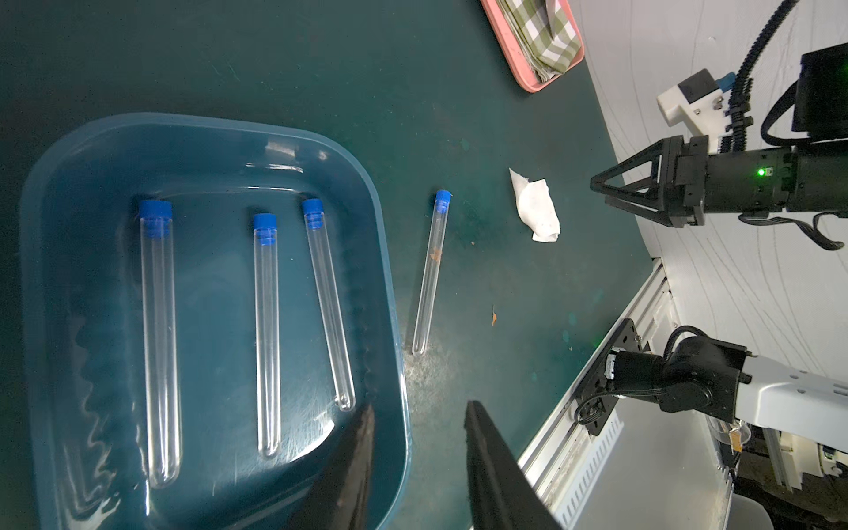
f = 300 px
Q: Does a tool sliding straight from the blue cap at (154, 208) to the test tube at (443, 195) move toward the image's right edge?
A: yes
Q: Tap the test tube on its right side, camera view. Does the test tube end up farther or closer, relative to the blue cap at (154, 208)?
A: closer
